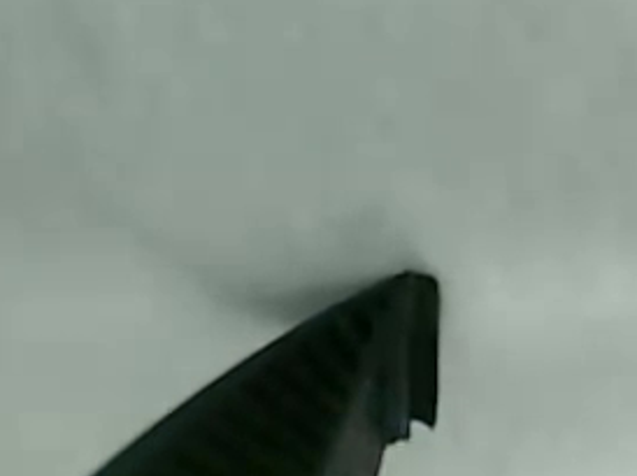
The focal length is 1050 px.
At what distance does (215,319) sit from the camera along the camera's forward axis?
12.3 centimetres

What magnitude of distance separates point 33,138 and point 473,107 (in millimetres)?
46

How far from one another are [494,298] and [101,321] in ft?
0.145

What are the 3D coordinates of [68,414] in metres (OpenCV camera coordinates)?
(-0.029, 0.020, 0.132)

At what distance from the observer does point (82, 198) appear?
11.8cm

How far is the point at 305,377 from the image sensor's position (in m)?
0.107

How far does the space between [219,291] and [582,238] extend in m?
0.041

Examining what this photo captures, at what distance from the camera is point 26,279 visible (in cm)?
12.4

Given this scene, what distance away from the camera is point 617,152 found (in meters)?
0.105

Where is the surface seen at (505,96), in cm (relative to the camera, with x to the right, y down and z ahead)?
(1.9, -1.4, 10.5)

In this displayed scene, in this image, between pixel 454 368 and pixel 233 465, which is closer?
pixel 233 465

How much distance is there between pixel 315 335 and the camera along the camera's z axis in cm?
11.0

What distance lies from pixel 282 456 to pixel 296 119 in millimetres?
34

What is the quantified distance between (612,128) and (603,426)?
0.037m

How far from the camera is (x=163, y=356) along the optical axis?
0.126 m

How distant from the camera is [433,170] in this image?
110mm

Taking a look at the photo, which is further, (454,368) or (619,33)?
(454,368)

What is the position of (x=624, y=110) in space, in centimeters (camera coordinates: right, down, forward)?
(3.1, -1.3, 10.3)

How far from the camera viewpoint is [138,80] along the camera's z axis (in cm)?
11.1
